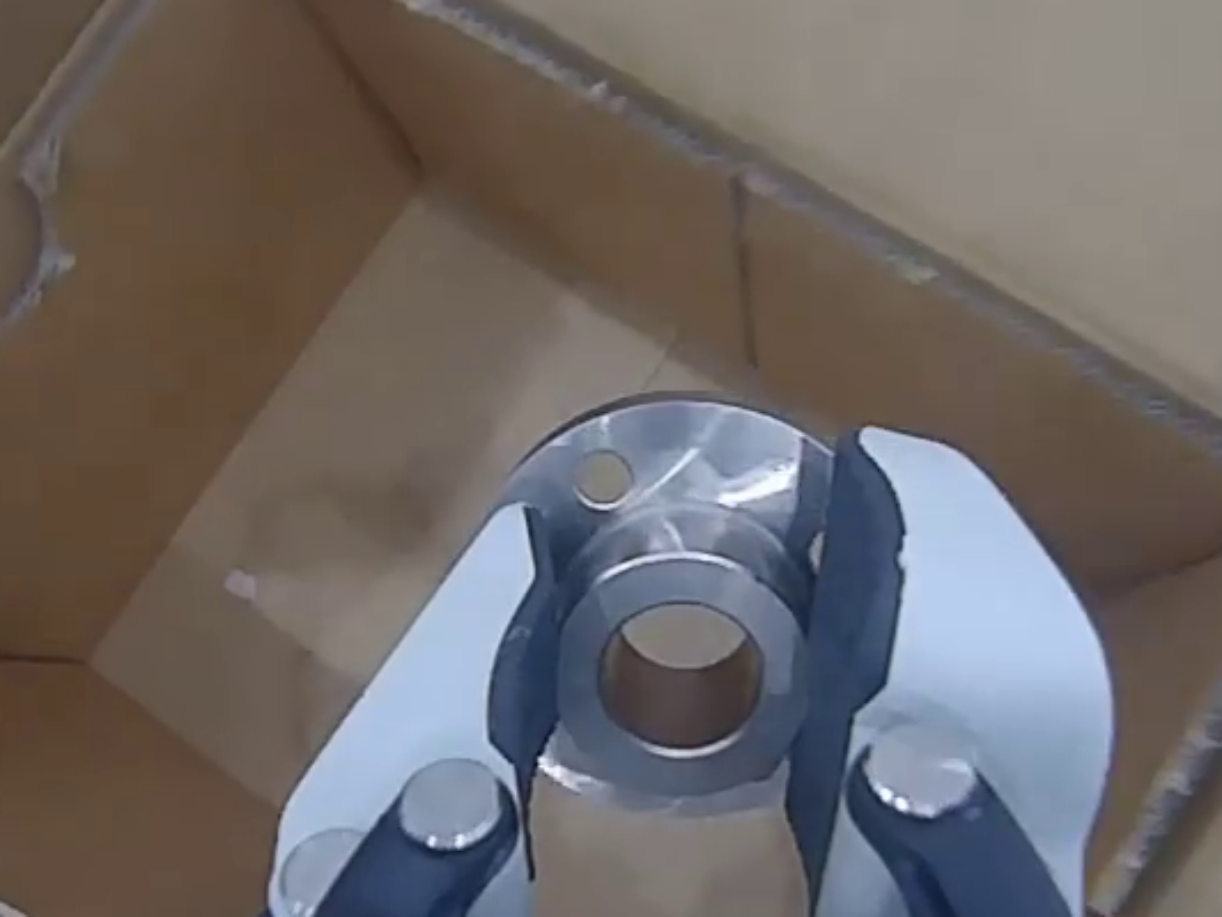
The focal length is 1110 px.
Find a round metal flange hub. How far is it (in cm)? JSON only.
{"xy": [671, 511], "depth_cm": 13.0}
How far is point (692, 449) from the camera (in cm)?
13.2
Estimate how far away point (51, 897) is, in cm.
26.0
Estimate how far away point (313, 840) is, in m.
0.088
